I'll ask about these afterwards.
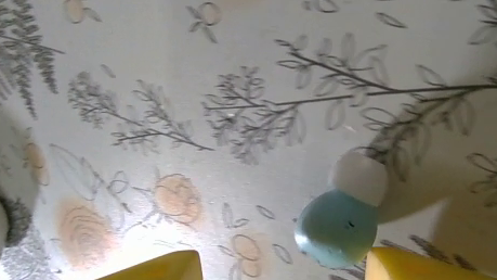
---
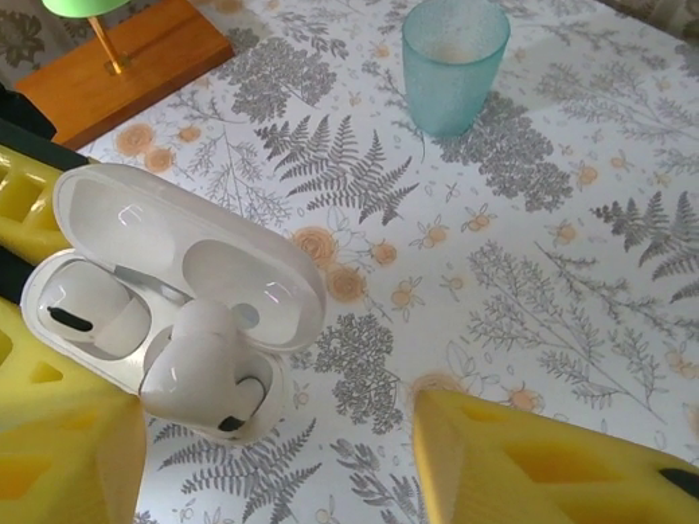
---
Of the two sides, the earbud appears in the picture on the left.
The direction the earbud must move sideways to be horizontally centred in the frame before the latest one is left.
